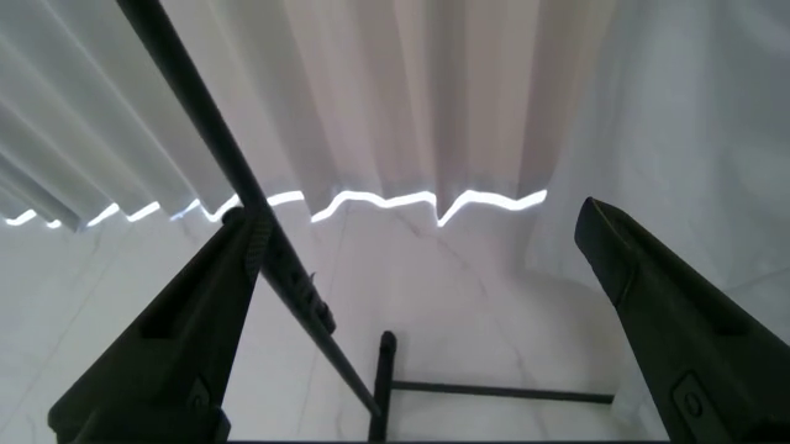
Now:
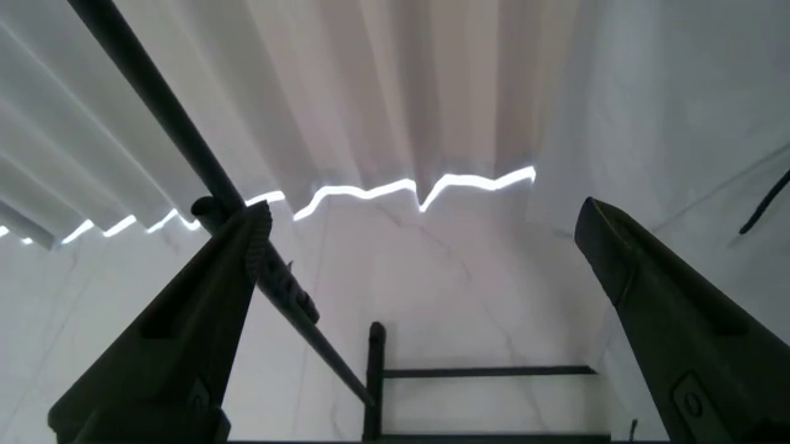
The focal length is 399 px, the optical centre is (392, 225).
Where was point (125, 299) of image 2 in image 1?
[142, 286]
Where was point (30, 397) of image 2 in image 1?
[44, 375]
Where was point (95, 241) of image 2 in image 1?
[118, 225]
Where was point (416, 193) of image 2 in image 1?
[436, 206]
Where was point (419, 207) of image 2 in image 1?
[437, 221]
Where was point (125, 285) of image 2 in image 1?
[143, 273]
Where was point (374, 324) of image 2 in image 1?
[386, 333]
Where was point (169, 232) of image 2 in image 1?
[189, 222]
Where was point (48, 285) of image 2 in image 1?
[69, 266]
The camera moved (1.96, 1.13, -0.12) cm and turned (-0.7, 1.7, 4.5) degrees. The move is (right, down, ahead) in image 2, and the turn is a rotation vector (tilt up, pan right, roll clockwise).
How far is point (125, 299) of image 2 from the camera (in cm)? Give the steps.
Same point in image 1: (142, 286)
Lens distortion: small
Corrected for the turn = (142, 286) rotated by (0.7, -1.7, -4.5) degrees = (131, 302)
Parallax in x = 131 - 125 = 6 px, too small to triangulate
Depth by eye ≈ 120.8 cm
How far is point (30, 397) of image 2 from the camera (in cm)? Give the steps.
Same point in image 1: (44, 375)
Lens distortion: small
Corrected for the turn = (44, 375) rotated by (0.7, -1.7, -4.5) degrees = (38, 401)
Parallax in x = 38 - 30 = 8 px, too small to triangulate
Depth by eye ≈ 106.7 cm
